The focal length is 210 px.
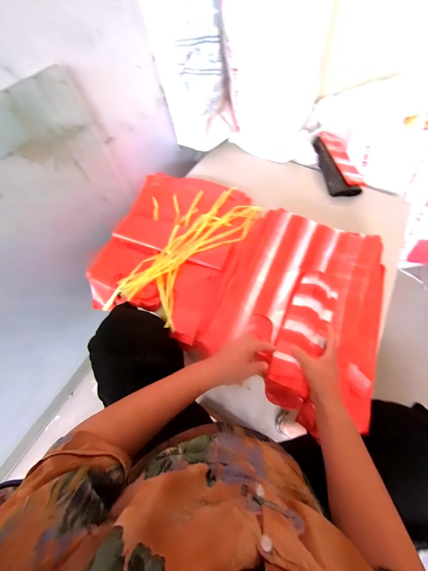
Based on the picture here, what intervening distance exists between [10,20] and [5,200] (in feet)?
1.08

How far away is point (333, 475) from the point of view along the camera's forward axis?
341 millimetres

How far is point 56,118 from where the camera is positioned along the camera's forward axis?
18.10 inches

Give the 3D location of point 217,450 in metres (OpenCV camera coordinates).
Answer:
(0.006, 0.260, 0.324)

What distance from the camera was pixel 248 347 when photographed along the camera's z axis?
1.344 ft

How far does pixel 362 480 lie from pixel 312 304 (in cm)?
31.4

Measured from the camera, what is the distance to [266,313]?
1.776 feet

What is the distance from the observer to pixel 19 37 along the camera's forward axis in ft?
1.32

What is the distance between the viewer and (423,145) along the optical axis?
708 millimetres

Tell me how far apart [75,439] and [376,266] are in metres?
0.77

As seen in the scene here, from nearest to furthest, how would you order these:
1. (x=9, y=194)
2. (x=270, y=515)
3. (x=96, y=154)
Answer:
(x=270, y=515) → (x=9, y=194) → (x=96, y=154)

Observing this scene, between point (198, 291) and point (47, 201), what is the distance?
0.47 m

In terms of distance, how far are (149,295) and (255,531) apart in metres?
0.48

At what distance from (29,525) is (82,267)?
73.1 cm

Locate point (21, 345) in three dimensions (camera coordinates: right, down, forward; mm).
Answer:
(-698, 218, 746)

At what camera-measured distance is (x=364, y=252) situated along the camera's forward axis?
584 millimetres

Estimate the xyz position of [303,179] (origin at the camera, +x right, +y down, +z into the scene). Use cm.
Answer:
(33.9, -40.3, 78.2)

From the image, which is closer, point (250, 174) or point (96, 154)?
point (96, 154)

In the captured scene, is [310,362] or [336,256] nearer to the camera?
[310,362]

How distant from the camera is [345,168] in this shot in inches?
30.90

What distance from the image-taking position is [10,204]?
48.6cm

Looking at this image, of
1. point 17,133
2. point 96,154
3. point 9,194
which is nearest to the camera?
point 17,133

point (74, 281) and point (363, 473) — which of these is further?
point (74, 281)
